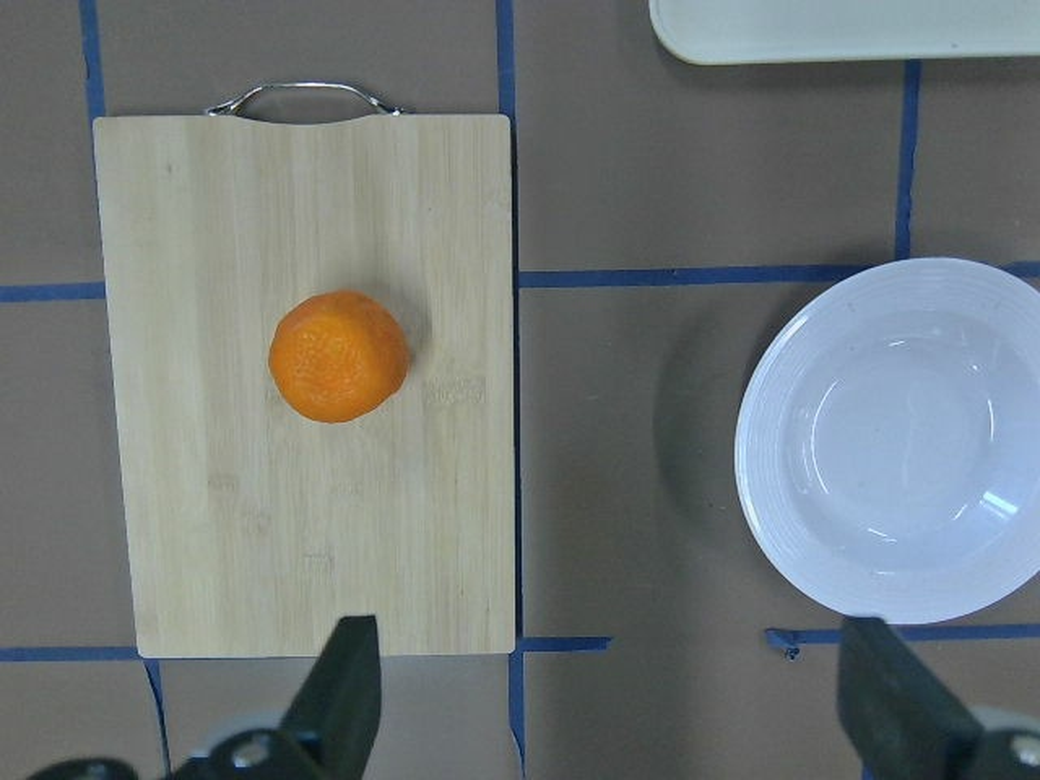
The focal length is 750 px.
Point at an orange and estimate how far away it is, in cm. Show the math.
Pixel: (337, 361)
Endpoints: (277, 386), (399, 325)
Size in the image = √((399 - 277)² + (386 - 325)²) = 136 px
Actual size ≈ 7.3 cm
Distance from the camera = focal length × actual size / size in the image = 750 × 7.3 / 136 = 40.3 cm
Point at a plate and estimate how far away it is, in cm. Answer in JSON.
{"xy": [889, 421], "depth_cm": 47.3}
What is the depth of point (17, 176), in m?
0.446
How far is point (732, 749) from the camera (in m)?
0.512
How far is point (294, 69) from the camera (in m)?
0.439
